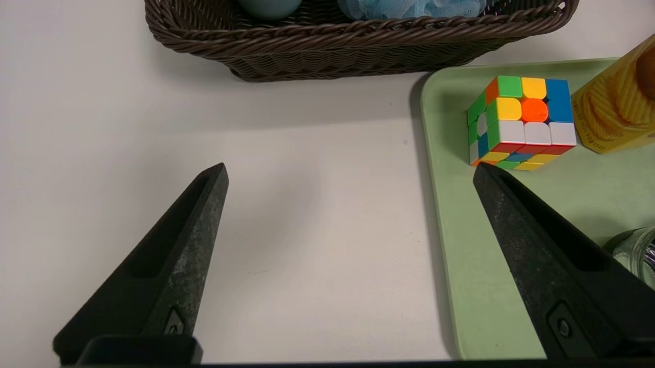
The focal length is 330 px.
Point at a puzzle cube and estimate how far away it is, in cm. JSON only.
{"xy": [522, 128], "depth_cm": 24.0}
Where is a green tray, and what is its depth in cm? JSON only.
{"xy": [592, 185], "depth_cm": 28.4}
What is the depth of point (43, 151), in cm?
30.8
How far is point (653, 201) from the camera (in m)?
0.279
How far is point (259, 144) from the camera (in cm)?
30.4
